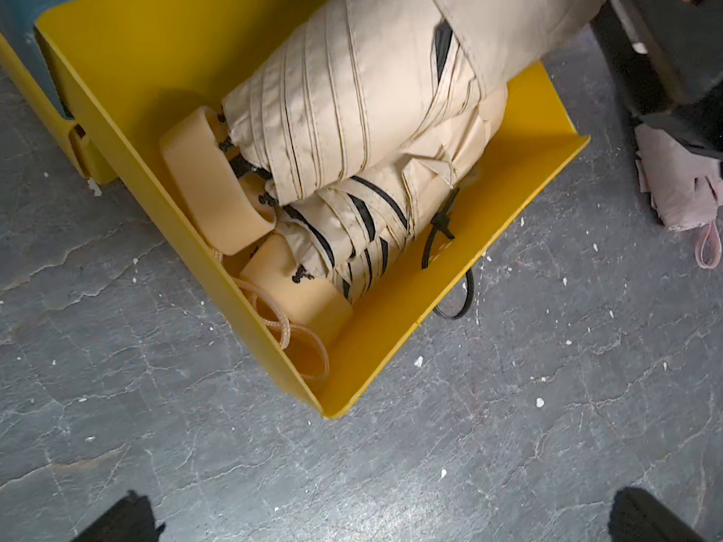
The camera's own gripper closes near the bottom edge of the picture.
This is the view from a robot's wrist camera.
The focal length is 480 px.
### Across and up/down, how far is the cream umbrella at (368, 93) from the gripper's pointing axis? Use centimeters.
left 0.5 centimeters, up 6.0 centimeters

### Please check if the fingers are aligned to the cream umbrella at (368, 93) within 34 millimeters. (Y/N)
N

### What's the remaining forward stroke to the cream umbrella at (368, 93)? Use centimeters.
11.1 centimeters

